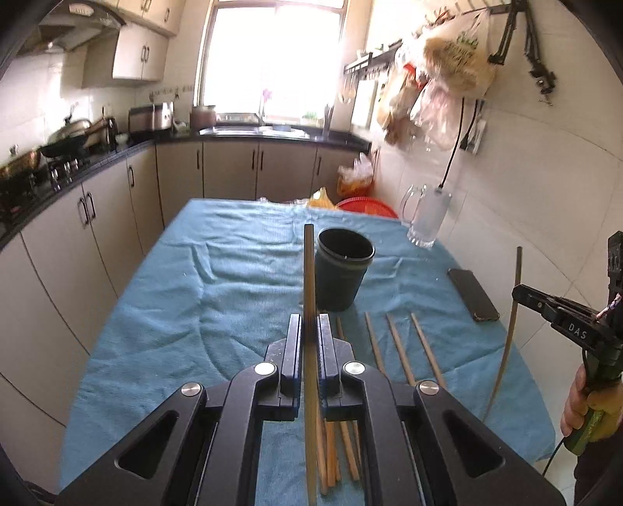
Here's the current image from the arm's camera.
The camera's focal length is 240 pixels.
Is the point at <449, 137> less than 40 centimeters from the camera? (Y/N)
N
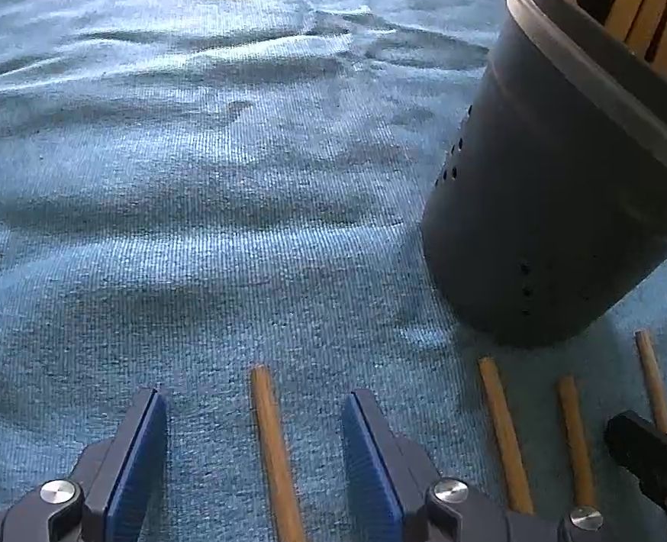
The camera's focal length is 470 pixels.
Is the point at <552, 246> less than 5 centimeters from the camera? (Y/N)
N
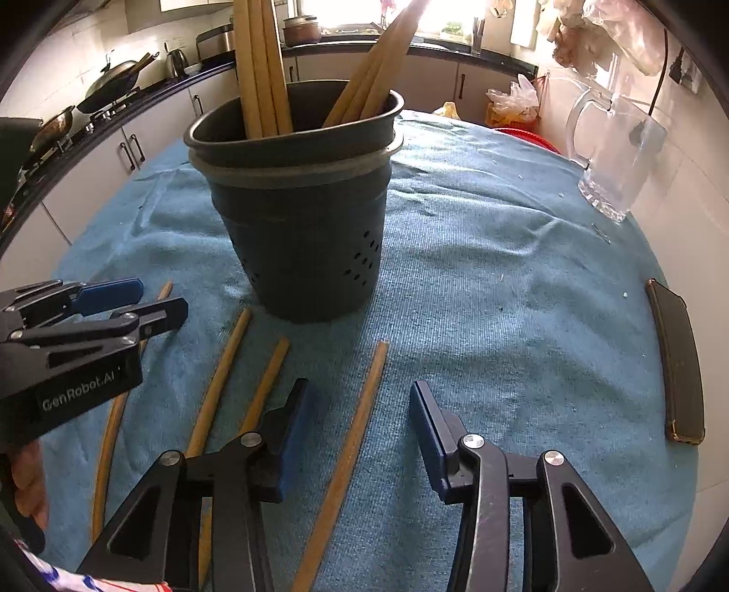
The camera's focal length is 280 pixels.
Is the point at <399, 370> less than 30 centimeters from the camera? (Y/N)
Y
